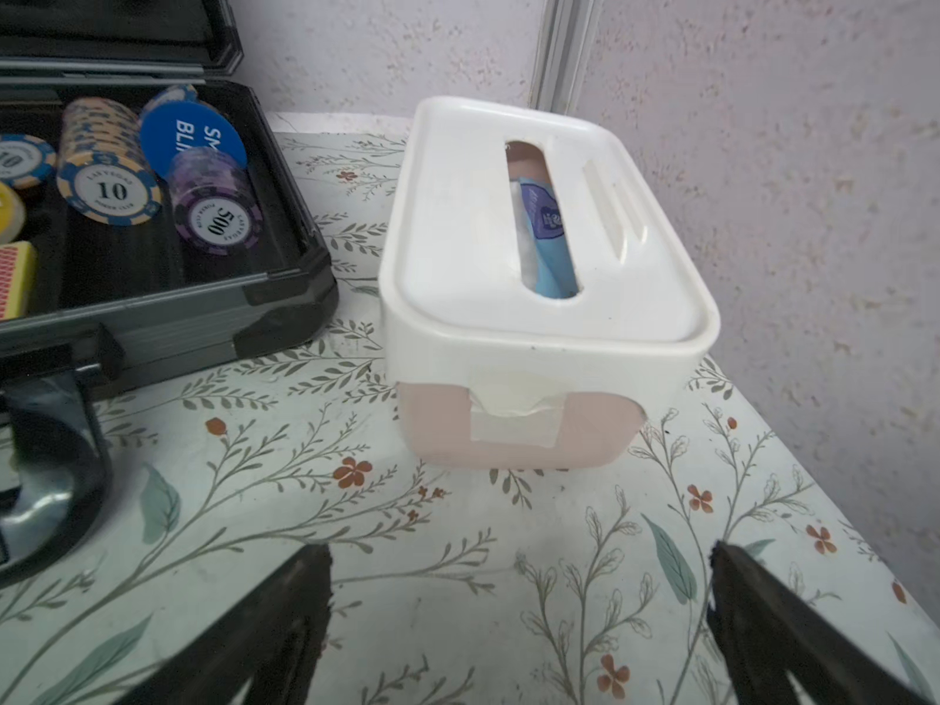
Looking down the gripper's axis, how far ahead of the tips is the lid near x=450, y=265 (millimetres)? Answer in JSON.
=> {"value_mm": 75}
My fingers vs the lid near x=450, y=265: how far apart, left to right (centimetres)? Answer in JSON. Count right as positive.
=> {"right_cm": -2.7}
